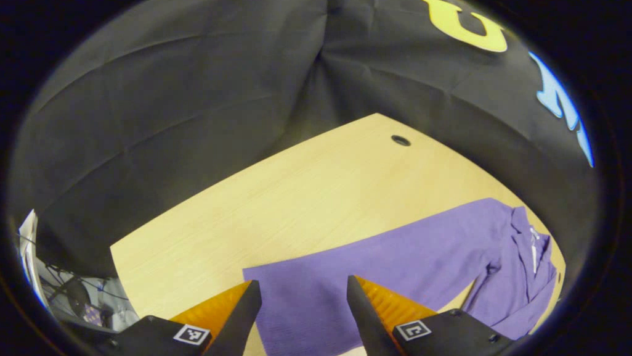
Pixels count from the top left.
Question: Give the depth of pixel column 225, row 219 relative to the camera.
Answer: 24.7 cm

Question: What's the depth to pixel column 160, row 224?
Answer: 21.9 cm

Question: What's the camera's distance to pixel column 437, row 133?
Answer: 64.3 cm

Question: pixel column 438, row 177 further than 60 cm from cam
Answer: No

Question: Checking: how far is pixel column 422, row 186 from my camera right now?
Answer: 36.0 cm

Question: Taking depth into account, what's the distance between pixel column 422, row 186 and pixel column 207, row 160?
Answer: 80.5 cm

